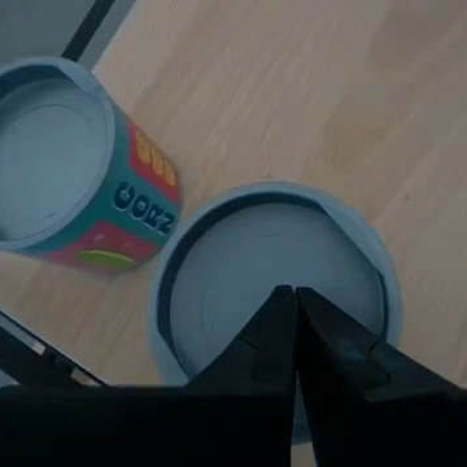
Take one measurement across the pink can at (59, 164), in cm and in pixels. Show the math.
Actual size ≈ 6.1 cm
Opposite edges: (40, 258), (80, 66)
Apparent size = √((80 − 40)² + (258 − 66)²) = 196 px
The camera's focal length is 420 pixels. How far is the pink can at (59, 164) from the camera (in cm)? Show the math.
Depth = focal length × actual size / apparent size = 420 × 6.1 / 196 = 13.1 cm
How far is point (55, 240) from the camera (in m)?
0.12
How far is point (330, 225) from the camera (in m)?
0.11
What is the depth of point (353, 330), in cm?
7.9
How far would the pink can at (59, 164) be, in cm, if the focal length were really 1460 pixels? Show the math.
Depth = focal length × actual size / apparent size = 1460 × 6.1 / 196 = 45.4 cm
